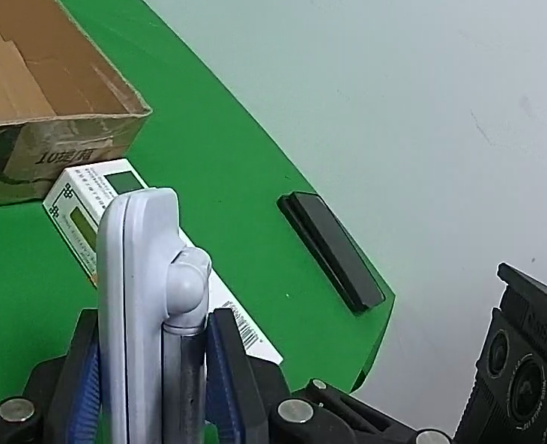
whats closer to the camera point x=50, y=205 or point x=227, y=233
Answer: Point x=50, y=205.
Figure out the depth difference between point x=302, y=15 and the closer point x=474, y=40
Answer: 0.087m.
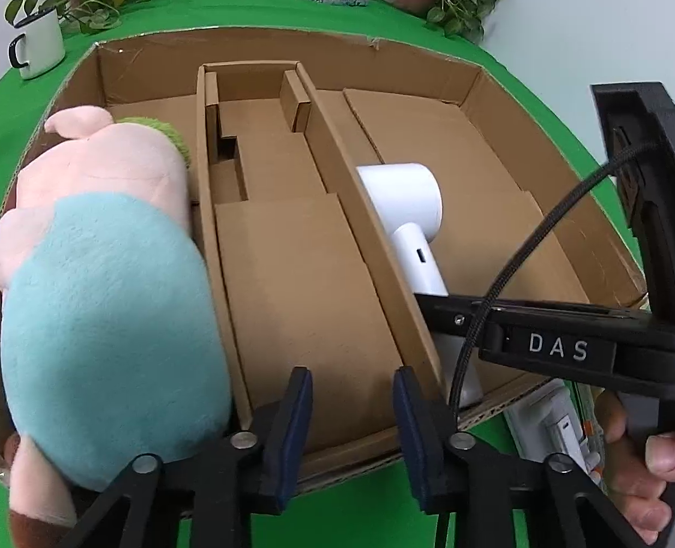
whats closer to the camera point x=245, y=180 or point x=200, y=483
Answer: Point x=200, y=483.
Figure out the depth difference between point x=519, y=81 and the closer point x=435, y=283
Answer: 0.480m.
